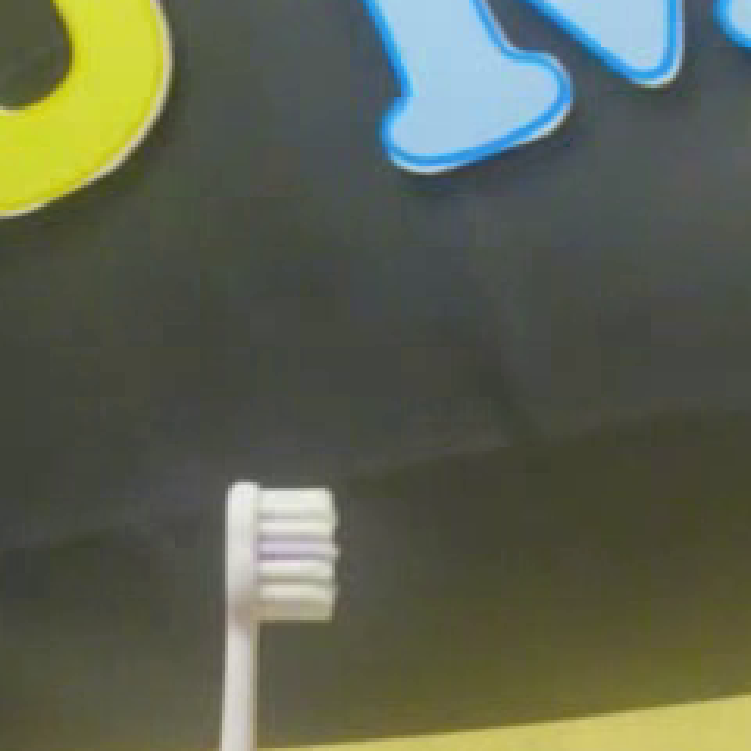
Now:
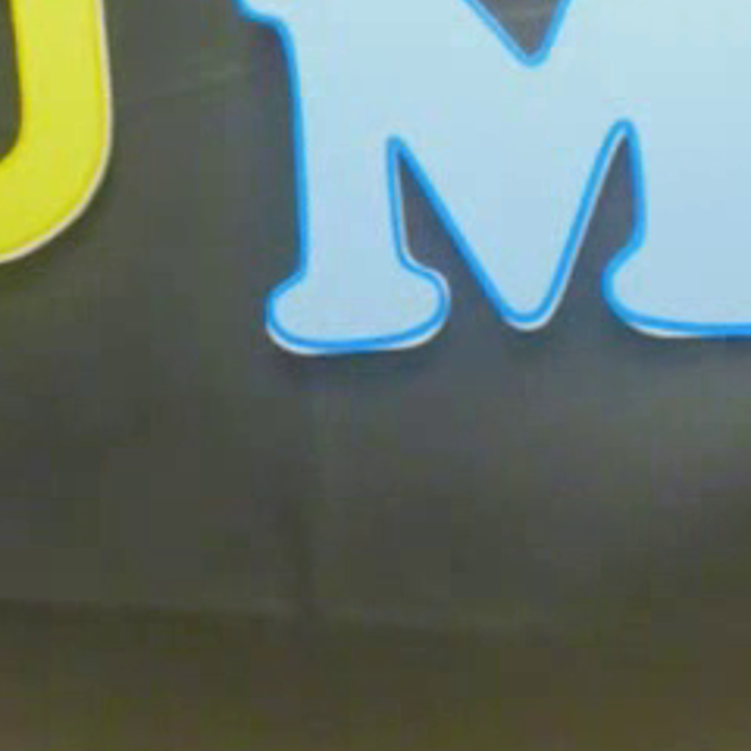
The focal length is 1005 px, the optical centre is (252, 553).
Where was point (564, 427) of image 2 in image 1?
[729, 177]
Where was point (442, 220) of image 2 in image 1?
[531, 1]
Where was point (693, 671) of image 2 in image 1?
out of view
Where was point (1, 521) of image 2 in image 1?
[189, 430]
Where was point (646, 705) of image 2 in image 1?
out of view
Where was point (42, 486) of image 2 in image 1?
[219, 384]
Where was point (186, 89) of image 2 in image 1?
out of view
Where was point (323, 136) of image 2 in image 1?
out of view
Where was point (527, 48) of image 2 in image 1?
out of view
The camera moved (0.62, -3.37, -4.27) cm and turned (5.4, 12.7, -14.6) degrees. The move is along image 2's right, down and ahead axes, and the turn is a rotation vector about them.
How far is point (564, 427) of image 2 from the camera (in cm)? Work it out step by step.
In image 1: (729, 177)
Lens distortion: too large to triangulate
Depth by eye ≈ 55.4 cm
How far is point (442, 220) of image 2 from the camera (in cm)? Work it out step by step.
In image 1: (531, 1)
Lens distortion: too large to triangulate
Depth by eye ≈ 56.1 cm
